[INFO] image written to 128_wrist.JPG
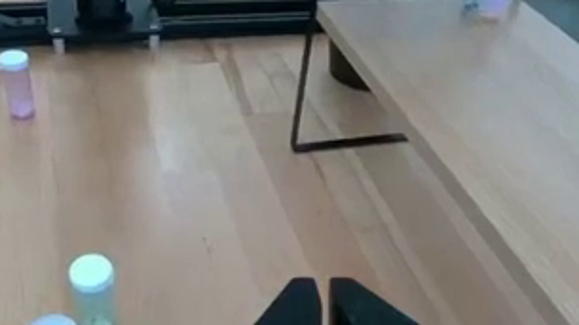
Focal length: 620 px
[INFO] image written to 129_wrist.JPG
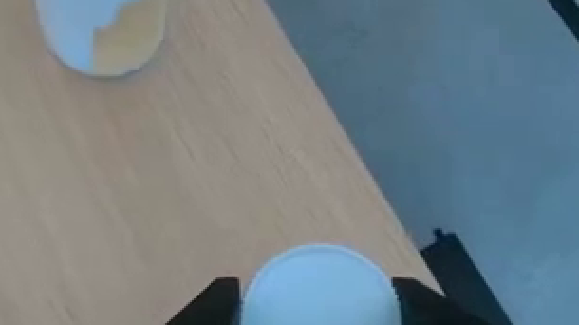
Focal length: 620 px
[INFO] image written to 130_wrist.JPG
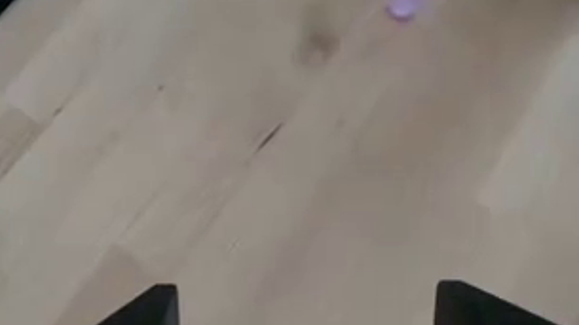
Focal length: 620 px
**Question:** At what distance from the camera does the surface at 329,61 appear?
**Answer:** about 48 cm

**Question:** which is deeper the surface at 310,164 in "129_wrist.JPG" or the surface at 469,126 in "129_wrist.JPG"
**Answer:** the surface at 469,126 in "129_wrist.JPG"

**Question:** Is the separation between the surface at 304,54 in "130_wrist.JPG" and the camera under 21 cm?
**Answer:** no

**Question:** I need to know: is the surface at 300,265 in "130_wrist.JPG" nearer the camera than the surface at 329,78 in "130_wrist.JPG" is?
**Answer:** yes

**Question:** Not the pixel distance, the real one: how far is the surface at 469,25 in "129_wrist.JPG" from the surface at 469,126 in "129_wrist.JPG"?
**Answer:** about 27 cm

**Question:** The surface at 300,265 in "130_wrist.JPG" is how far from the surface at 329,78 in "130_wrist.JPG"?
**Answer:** about 15 cm

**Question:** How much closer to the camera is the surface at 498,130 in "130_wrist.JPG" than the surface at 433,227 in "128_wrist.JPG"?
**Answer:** 8 cm

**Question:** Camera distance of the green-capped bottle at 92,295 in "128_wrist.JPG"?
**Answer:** about 37 cm

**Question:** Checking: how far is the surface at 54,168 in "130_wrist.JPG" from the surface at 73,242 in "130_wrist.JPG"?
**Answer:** about 6 cm

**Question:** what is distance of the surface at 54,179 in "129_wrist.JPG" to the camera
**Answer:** about 16 cm

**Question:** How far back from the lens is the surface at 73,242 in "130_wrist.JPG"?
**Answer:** about 40 cm

